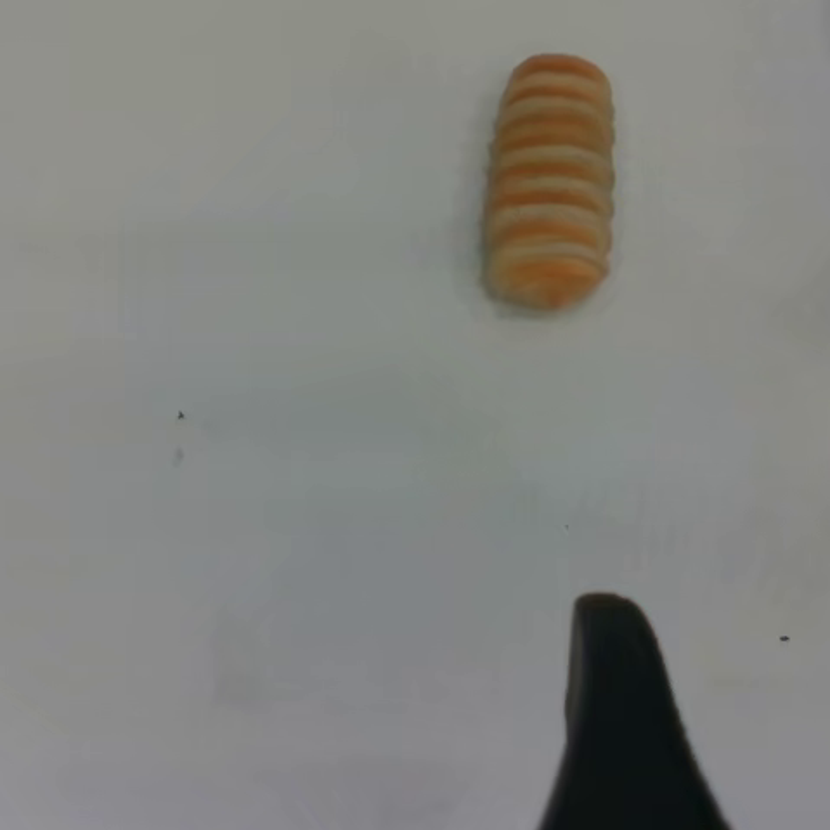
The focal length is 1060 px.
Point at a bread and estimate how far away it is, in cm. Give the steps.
Position in the image: (550, 181)
Endpoints: (542, 311), (556, 55)
Apparent size = √((556 − 542)² + (311 − 55)²) = 256 px
Physical size ≈ 13.9 cm
Depth = focal length × physical size / apparent size = 1060 × 13.9 / 256 = 57.6 cm
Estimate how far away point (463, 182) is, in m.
0.580
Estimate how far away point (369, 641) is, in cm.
48.0
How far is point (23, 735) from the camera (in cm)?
46.0
